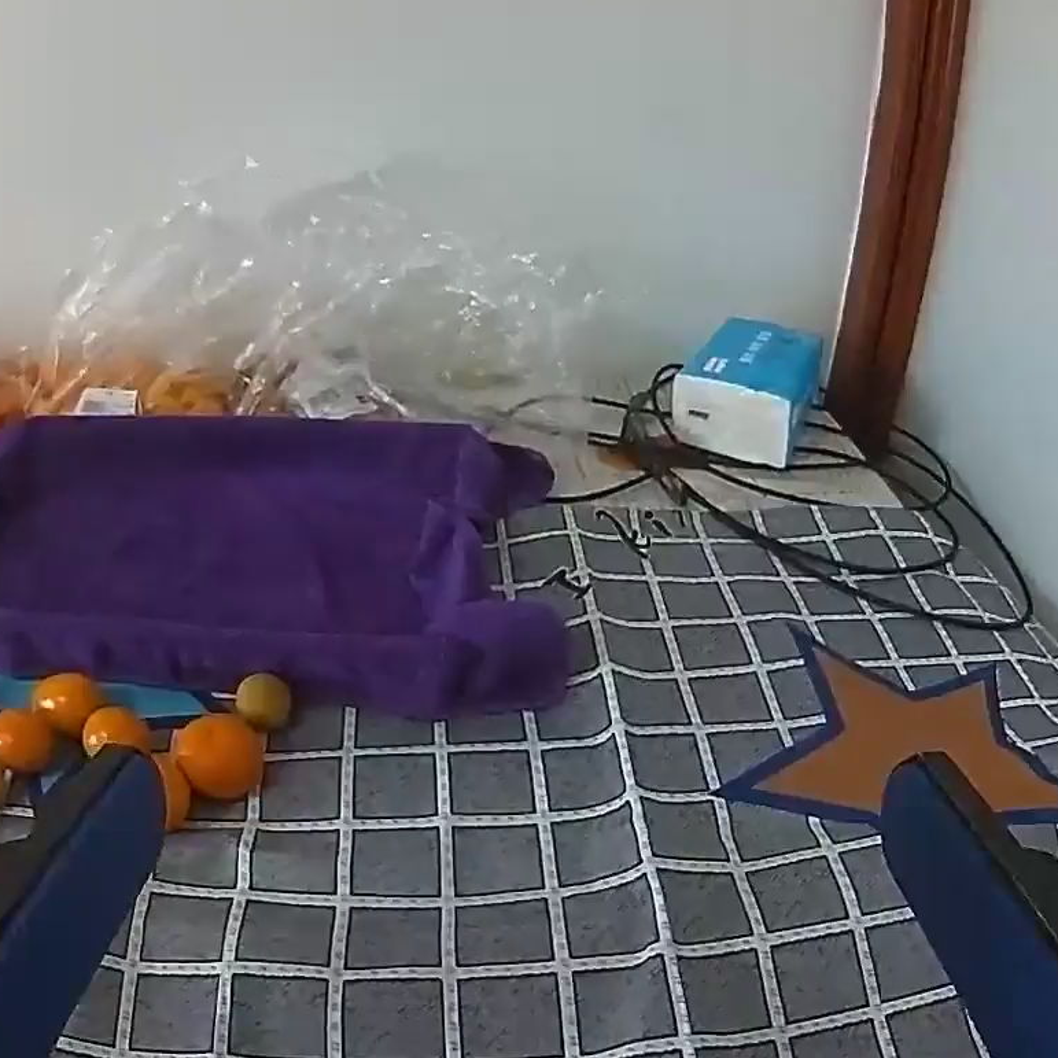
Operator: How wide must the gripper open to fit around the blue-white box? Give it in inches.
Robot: approx. 3.8 inches
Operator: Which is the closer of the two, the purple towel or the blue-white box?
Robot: the purple towel
